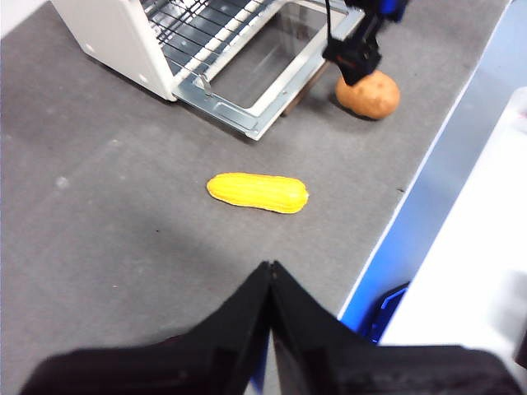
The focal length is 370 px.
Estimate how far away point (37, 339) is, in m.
0.45
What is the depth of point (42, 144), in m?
0.59
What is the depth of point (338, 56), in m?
0.45
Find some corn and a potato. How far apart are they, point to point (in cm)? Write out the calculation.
Corn: at (258, 191), depth ≈ 47.0 cm
Potato: at (368, 94), depth ≈ 51.2 cm
Offset in the image plane ≈ 20.1 cm
Depth offset = 51.2 − 47.0 = 4.2 cm
Straight-line distance = √(offset in the image plane² + depth offset²) = √(20.1² + 4.2²) = 20.5 cm
